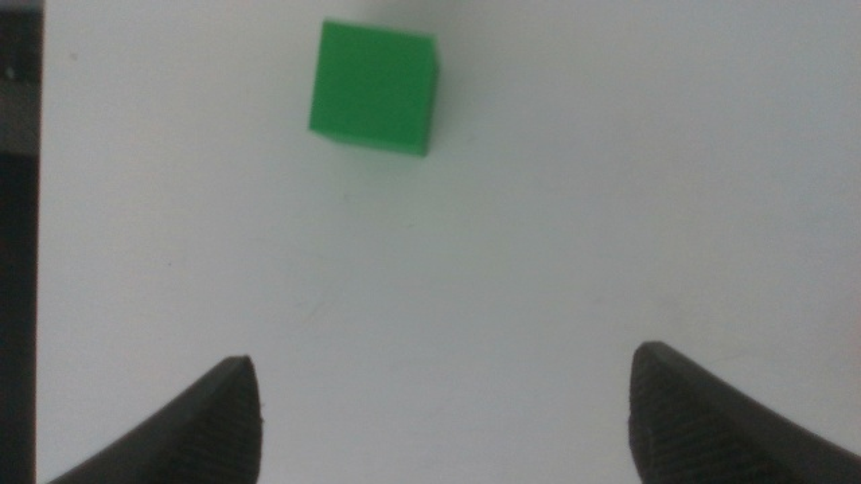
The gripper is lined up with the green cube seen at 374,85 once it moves 1.1 inches to the left and 1.4 inches up.
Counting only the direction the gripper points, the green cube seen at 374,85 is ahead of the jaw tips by 6.8 inches.
